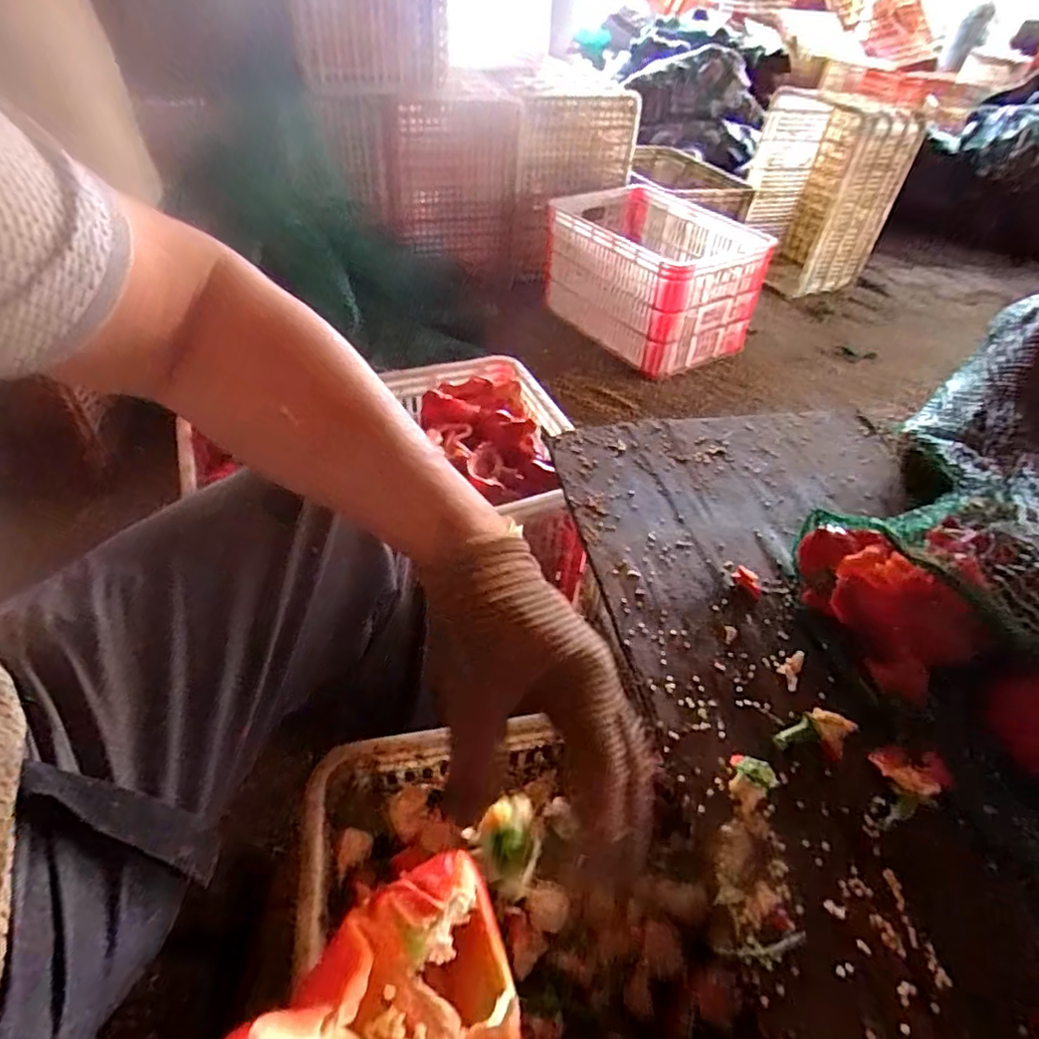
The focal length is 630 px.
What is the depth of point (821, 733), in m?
0.469
